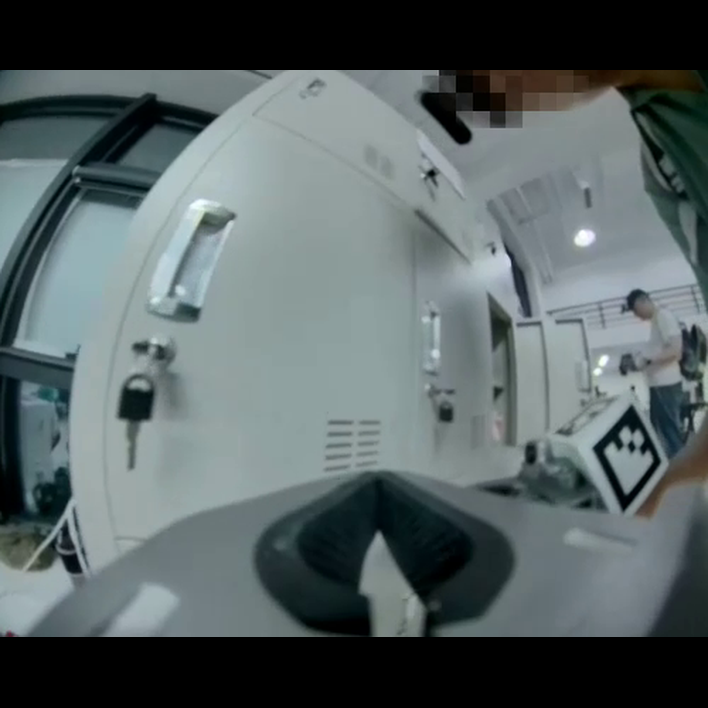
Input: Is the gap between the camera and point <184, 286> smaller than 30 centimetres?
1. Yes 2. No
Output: 1. Yes
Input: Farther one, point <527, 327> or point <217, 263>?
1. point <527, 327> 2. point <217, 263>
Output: 1. point <527, 327>
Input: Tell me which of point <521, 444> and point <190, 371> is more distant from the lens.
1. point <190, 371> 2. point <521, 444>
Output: 2. point <521, 444>
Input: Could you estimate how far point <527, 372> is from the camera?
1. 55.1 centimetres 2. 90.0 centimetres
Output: 1. 55.1 centimetres
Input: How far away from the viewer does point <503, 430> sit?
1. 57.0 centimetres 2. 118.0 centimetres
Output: 1. 57.0 centimetres
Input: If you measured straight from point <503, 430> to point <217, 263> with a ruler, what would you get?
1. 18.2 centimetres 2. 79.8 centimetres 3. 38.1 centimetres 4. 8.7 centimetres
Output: 2. 79.8 centimetres
